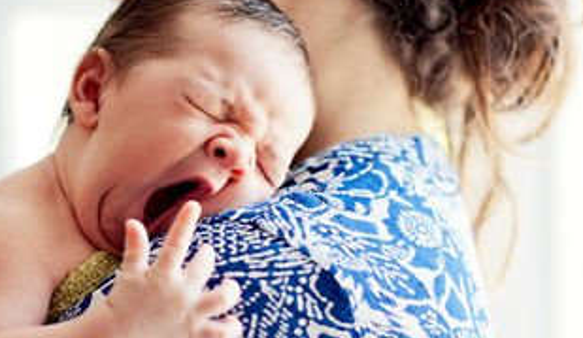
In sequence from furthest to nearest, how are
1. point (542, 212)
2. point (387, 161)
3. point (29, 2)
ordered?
point (29, 2) → point (542, 212) → point (387, 161)

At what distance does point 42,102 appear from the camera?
11.6 ft

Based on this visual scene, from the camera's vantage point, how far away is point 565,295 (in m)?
2.65

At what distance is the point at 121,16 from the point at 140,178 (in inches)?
6.1

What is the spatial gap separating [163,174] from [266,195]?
0.09 m

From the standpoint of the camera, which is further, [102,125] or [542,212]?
[542,212]

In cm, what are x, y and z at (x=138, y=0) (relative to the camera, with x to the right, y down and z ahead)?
(-12, -13, 120)

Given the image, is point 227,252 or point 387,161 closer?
point 227,252

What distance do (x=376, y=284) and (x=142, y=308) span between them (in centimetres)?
19

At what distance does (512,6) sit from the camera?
4.88ft

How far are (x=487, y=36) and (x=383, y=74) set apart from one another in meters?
0.14

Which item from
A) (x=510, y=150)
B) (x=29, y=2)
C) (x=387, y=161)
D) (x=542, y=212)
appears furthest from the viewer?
(x=29, y=2)

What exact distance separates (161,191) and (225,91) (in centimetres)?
9

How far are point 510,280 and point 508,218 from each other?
11 centimetres

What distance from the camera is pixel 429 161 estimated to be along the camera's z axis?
1.30 meters

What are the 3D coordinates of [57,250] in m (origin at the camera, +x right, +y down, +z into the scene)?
(-0.17, 0.06, 1.10)

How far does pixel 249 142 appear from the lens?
1148 mm

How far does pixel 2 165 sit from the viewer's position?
349 cm

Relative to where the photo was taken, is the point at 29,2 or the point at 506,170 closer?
the point at 506,170

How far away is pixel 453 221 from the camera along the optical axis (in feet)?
4.12

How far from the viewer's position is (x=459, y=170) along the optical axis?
5.25 ft

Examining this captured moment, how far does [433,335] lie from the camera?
1116 millimetres

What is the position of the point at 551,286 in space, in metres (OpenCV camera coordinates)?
(0.44, 0.20, 2.64)
